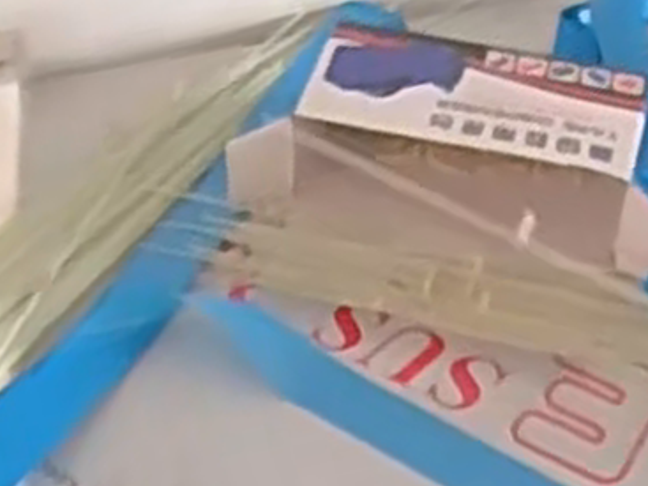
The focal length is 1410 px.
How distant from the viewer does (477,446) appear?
79.9 centimetres

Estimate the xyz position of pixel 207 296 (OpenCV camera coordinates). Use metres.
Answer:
(-0.071, 0.032, 0.850)

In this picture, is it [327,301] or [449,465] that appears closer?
[449,465]

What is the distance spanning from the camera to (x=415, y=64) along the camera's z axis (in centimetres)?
90.3

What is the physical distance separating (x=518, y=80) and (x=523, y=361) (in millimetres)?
179

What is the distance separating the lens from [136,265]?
87.0cm

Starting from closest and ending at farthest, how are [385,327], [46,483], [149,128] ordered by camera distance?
[46,483] < [385,327] < [149,128]

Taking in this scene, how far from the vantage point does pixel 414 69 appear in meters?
0.90

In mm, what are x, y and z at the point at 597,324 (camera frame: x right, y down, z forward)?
(161, 48, 839)

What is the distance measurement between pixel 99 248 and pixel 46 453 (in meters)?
0.15

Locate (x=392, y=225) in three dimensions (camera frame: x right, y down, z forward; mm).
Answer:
(43, -11, 889)

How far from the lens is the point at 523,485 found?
0.78 metres

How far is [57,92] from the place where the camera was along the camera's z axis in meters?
1.01

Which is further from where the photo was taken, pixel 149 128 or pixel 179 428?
pixel 149 128

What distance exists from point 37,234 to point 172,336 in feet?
0.39

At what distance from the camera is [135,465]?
781 millimetres

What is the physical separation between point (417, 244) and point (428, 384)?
0.305ft

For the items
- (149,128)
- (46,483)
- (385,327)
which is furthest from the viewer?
(149,128)

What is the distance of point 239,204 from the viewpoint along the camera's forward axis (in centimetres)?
90.6

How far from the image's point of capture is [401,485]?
78.0 centimetres

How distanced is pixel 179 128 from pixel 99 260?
5.08 inches

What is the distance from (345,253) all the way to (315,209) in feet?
0.13

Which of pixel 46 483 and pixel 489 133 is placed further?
pixel 489 133
